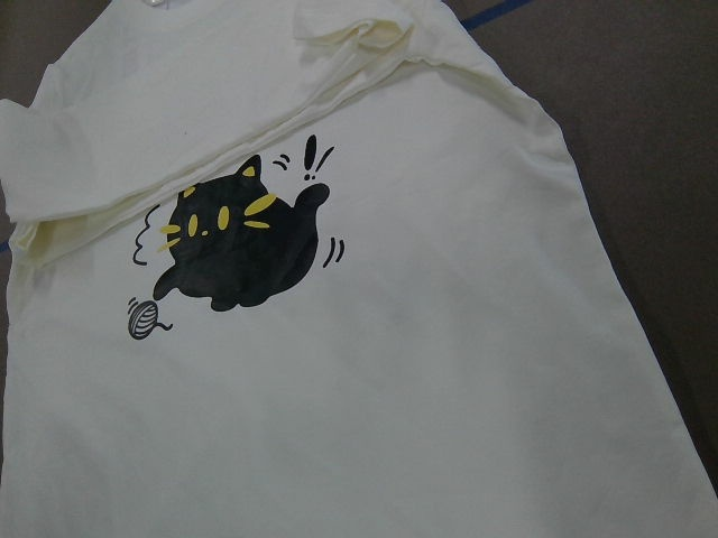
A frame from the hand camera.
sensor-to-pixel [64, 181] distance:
18.4 inches
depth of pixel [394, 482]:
11.3 inches
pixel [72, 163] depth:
19.2 inches
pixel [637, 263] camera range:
10.6 inches
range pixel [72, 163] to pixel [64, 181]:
1.1 inches
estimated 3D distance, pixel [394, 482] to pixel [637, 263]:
6.9 inches
